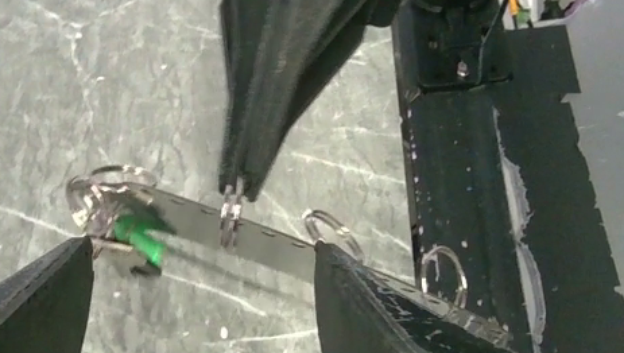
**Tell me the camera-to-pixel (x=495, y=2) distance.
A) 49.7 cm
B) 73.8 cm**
A) 49.7 cm

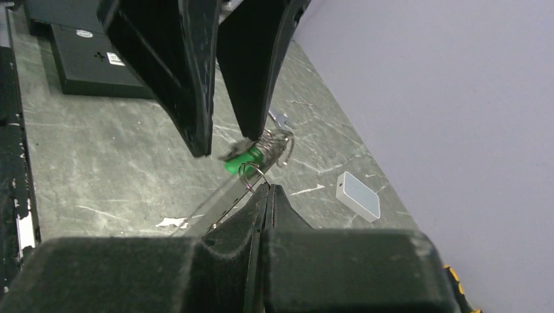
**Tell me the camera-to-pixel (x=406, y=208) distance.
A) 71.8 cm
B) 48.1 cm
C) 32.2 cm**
A) 71.8 cm

